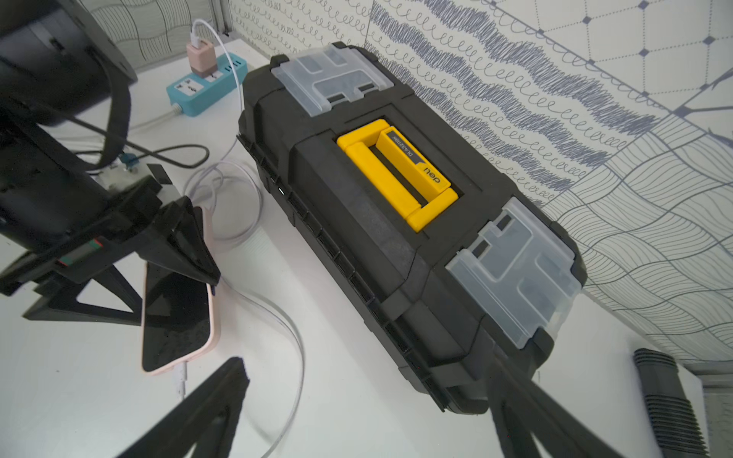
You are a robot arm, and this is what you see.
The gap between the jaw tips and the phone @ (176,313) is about 236 millimeters.
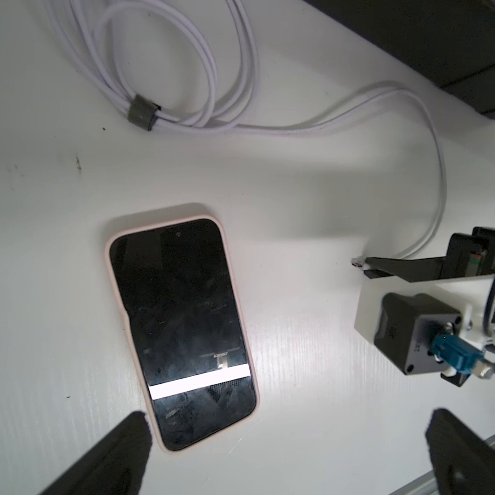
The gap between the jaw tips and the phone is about 131 millimeters.
